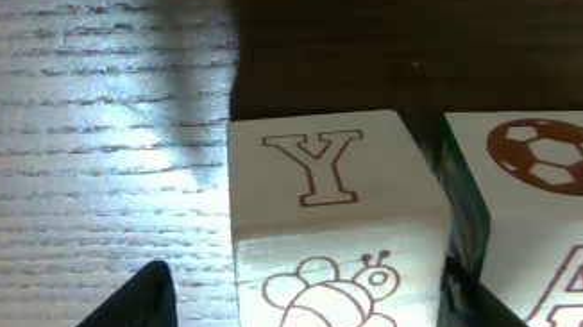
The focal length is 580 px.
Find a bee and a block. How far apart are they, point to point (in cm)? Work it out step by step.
Bee: pixel (326, 304), depth ≈ 8.5 cm
Block: pixel (338, 202), depth ≈ 8.2 cm
Difference across the image ≈ 1.6 cm
Depth difference = 8.5 - 8.2 = 0.3 cm
Total distance = sqrt(difference across the image^2 + depth difference^2) = sqrt(1.6^2 + 0.3^2) = 1.6 cm
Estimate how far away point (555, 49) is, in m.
0.101
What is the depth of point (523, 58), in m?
0.102
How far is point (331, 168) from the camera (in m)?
0.088
